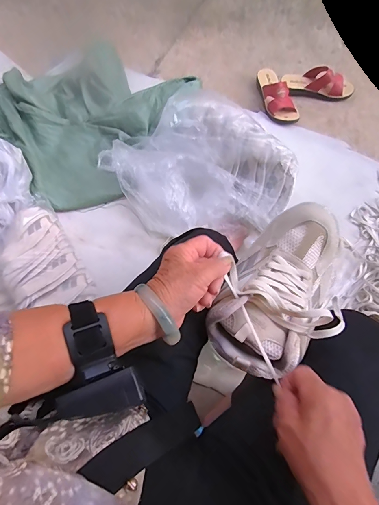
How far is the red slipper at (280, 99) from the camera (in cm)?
104.0
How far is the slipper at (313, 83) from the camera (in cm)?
104.9
